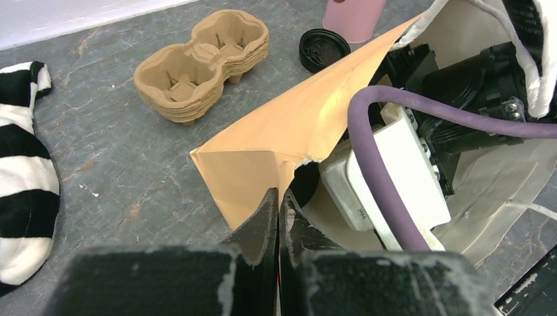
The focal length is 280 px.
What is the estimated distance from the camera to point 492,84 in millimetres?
148

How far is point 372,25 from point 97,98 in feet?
1.63

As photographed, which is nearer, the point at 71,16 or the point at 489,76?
the point at 489,76

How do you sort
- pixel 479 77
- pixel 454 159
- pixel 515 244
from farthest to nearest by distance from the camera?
1. pixel 515 244
2. pixel 454 159
3. pixel 479 77

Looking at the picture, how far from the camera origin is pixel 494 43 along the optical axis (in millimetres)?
200

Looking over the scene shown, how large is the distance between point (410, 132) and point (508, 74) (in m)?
0.06

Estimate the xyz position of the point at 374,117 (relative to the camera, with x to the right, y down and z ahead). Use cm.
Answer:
(5.3, -2.4, 16.4)

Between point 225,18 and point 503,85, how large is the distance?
420mm

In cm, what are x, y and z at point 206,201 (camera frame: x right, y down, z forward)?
(-10.3, 5.7, 38.1)

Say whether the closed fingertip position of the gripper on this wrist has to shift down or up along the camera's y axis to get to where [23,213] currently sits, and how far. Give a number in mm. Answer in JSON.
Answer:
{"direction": "down", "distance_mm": 41}

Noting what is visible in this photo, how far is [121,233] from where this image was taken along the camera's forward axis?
350mm

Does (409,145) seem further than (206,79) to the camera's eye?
No

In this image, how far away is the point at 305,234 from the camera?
8.7 centimetres

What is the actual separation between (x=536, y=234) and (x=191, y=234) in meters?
0.48

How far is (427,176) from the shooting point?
0.13 m

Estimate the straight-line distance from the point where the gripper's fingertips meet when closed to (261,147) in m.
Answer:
0.03

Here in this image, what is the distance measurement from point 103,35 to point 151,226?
0.37 m

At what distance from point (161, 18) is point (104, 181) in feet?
1.11

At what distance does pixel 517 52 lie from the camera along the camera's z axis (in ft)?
0.40

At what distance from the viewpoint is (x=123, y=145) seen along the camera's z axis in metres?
0.41

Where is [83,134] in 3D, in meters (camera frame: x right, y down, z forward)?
(-0.290, -0.035, 0.409)

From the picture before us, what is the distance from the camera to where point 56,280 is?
320mm

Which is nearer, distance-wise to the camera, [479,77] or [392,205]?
[392,205]

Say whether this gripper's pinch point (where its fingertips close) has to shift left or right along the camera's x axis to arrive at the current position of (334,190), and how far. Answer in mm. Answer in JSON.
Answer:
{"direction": "right", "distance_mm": 27}

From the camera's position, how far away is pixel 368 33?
21.83 inches

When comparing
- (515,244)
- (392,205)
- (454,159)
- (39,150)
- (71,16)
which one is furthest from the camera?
(71,16)

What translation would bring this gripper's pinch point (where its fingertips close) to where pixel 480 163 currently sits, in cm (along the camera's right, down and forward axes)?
(15.8, -1.5, 7.4)
